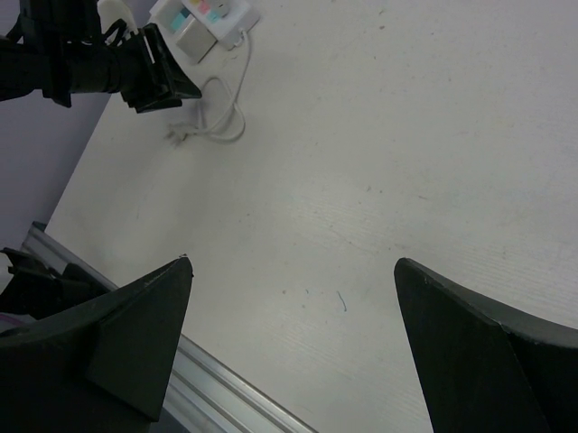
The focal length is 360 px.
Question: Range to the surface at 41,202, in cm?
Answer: 74.5

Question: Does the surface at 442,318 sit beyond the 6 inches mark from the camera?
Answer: No.

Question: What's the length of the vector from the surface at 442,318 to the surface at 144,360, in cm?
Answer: 8.7

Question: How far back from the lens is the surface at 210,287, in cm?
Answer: 48.7

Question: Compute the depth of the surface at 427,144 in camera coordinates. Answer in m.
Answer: 0.399

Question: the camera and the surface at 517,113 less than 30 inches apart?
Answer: Yes.

